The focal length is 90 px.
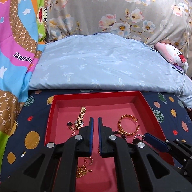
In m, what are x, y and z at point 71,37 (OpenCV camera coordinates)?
(-0.237, -0.573, 0.742)

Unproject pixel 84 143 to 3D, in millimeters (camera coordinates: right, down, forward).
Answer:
(-11, 43, 75)

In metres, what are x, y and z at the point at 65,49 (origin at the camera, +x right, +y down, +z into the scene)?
(-0.204, -0.310, 0.519)

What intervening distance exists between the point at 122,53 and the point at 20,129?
2.106 feet

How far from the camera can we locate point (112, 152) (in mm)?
65

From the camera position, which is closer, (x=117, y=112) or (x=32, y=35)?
(x=117, y=112)

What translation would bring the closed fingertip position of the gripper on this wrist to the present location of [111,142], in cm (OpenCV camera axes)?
(1.5, 0.7, -5.8)

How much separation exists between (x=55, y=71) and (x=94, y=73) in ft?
0.48

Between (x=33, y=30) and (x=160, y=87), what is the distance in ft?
2.57

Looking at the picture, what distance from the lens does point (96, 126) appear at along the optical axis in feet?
0.70

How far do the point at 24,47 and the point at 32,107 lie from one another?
1.152 feet

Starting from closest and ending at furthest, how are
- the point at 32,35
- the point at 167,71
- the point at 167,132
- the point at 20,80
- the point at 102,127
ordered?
1. the point at 102,127
2. the point at 167,132
3. the point at 20,80
4. the point at 32,35
5. the point at 167,71

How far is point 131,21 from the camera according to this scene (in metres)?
0.67

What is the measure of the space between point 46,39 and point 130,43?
33.54 inches

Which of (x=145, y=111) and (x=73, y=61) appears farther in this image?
(x=73, y=61)

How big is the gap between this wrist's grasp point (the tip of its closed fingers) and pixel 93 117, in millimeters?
104

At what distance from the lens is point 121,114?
0.24 m

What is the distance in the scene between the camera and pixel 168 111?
0.26 m

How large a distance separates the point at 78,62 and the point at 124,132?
331 millimetres

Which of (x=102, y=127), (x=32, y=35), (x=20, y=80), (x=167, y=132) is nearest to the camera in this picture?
(x=102, y=127)

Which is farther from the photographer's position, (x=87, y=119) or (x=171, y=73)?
(x=171, y=73)

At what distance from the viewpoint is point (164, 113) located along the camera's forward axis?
0.822 feet

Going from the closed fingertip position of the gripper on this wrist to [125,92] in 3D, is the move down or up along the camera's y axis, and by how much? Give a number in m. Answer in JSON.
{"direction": "up", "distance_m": 0.045}

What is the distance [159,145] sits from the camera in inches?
4.24

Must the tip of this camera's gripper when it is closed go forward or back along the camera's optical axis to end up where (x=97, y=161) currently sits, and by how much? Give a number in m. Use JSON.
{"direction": "forward", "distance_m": 0.023}

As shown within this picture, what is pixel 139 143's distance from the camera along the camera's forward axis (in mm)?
65

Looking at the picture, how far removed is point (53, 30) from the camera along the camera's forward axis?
70.8cm
